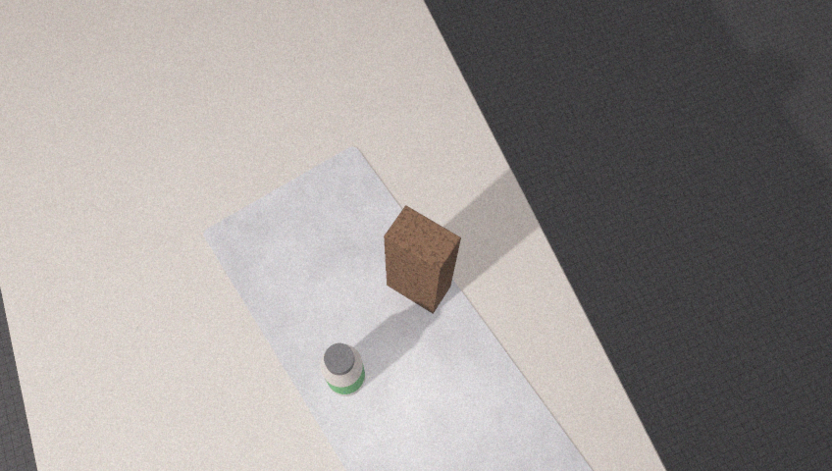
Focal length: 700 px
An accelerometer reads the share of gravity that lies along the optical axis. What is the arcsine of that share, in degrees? Approx. 68 deg
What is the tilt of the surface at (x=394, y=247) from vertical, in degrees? Approx. 1 deg
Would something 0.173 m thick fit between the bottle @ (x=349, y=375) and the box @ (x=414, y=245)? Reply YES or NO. NO
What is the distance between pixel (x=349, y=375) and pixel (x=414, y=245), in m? Approx. 0.150 m
